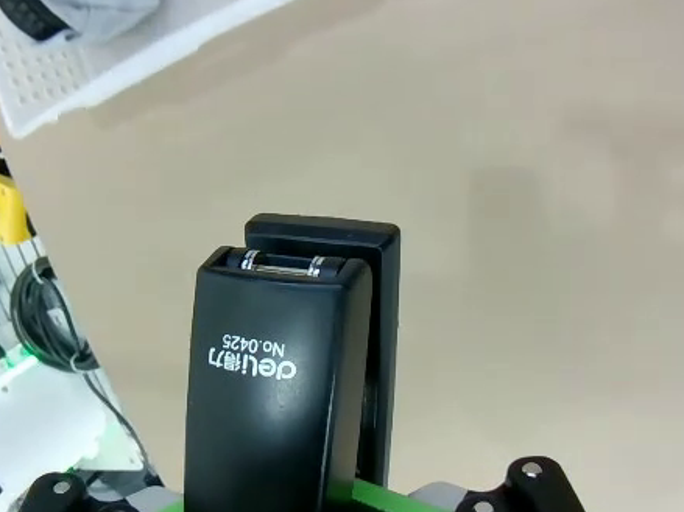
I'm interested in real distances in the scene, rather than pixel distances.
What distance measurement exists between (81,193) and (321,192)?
0.625ft

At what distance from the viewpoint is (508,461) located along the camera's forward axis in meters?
0.36

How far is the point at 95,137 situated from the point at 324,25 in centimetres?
18.5

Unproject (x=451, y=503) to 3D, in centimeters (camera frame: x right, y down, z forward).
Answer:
(2.5, 5.4, 11.4)

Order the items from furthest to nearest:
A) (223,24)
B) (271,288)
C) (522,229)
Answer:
(522,229) → (223,24) → (271,288)

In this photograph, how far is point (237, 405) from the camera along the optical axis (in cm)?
9.3

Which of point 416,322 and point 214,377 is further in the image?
point 416,322

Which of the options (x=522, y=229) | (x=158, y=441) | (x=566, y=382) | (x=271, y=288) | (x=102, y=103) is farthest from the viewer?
(x=158, y=441)

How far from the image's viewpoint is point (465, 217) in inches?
12.28

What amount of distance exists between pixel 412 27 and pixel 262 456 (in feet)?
0.82

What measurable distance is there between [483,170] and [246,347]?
0.24m

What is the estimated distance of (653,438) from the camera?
0.32 meters

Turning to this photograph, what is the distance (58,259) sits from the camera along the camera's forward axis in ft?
1.39

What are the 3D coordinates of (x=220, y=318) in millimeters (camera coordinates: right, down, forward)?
(-20, 10, 93)

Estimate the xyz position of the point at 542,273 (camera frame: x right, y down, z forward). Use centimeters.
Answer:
(11.5, 0.9, 30.9)

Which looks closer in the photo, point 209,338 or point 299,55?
point 209,338

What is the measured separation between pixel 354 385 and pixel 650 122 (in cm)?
24.6

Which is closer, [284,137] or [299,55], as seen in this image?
[299,55]

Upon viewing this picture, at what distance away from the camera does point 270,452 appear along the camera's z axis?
0.09m

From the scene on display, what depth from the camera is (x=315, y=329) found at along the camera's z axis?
0.296 feet

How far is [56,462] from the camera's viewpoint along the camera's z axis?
590mm

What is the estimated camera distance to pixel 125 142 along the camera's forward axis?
0.36 meters

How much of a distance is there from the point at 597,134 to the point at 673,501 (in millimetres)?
264
